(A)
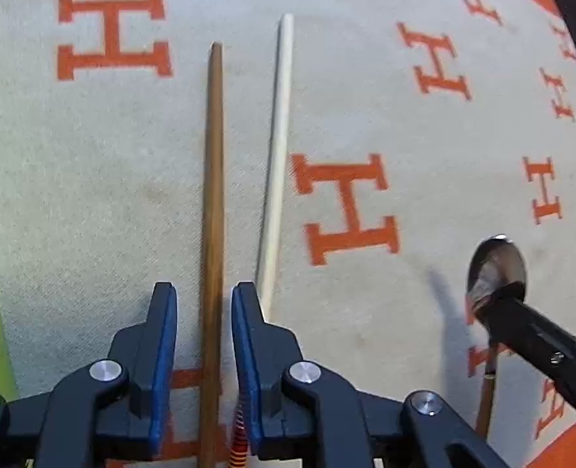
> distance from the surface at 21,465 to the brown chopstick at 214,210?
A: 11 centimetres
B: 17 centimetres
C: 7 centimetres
A
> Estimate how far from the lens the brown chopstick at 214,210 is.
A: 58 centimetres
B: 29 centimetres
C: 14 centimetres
C
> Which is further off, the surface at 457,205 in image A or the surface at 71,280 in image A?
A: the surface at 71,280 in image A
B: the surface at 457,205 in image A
B
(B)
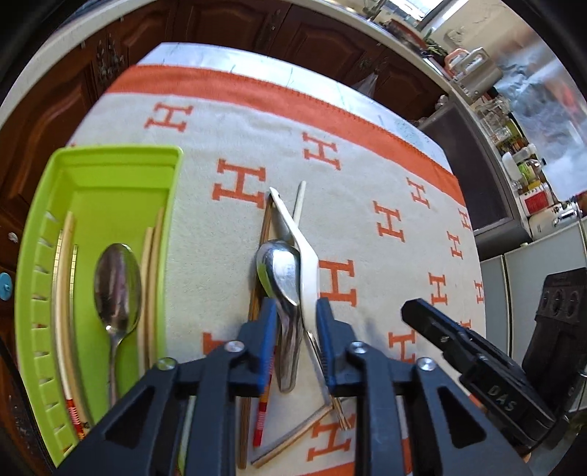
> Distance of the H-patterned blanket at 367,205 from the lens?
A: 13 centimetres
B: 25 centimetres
B
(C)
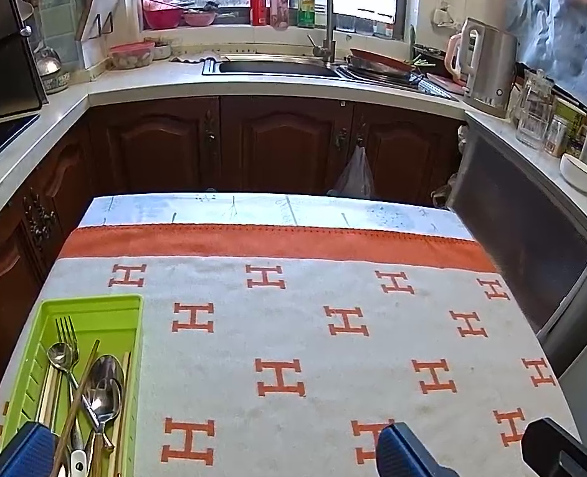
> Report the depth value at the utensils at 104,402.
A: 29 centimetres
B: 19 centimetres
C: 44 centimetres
A
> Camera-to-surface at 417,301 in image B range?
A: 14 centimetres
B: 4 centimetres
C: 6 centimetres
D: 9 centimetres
A
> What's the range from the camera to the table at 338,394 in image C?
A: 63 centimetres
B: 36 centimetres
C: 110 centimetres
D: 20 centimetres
B
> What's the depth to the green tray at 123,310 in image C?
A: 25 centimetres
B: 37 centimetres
B
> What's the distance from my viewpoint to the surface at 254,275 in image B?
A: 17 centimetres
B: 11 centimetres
A
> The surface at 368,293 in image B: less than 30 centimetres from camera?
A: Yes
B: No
A
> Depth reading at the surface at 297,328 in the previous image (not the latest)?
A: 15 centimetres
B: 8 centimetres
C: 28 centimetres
A
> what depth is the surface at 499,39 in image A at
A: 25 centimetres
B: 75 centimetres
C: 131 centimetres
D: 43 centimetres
A
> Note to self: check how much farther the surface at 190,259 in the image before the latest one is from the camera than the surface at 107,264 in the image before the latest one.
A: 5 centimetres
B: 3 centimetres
A
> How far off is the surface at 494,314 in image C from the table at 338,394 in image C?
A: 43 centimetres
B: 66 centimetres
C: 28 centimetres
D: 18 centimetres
C
